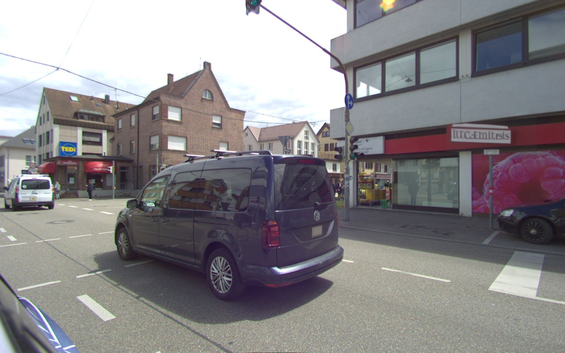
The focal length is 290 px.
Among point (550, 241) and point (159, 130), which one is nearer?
point (550, 241)

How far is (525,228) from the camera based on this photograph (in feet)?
23.7

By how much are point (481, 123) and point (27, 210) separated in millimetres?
22191

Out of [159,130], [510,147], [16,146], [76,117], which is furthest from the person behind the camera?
[16,146]

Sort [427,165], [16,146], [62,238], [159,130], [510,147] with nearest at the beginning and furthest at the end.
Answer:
1. [62,238]
2. [510,147]
3. [427,165]
4. [159,130]
5. [16,146]

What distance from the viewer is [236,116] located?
35.7 metres

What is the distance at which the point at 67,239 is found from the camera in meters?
7.82

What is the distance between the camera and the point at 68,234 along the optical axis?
844cm

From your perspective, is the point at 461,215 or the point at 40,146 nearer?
the point at 461,215

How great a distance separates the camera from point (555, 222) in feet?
22.5

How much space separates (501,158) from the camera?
1063 cm

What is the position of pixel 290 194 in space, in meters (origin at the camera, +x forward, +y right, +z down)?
(3.39, 0.14, 0.21)

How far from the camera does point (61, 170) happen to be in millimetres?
29617

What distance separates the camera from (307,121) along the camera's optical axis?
43804mm

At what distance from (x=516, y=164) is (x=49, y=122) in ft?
176

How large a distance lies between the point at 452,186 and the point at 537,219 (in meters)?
5.31

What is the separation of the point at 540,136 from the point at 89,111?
54.0 metres

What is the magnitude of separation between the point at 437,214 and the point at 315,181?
1116 cm

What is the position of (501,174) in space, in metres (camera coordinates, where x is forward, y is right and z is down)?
(10.64, 8.09, -0.04)

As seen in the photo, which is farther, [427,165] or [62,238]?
[427,165]

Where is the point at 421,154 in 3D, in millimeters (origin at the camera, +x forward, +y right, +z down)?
(12634, 6175, -873)

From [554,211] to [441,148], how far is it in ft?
17.7

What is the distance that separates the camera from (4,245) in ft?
23.3
